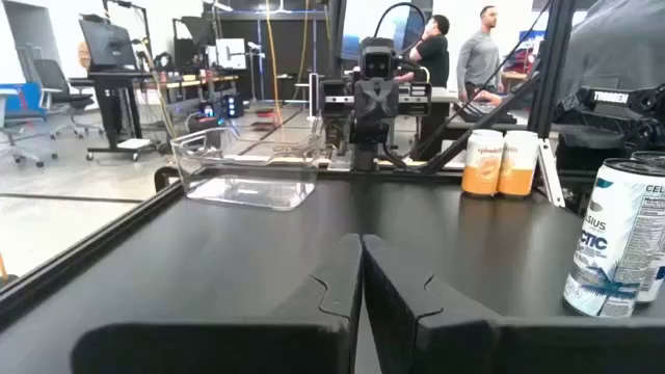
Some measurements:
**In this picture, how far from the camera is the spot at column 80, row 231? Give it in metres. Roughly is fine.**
It's roughly 2.49 metres from the lens.

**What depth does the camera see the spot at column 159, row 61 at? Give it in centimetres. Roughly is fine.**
Close to 411 centimetres.

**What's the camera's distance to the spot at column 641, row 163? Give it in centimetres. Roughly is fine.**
Roughly 31 centimetres.

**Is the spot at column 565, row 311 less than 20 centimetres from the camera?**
no

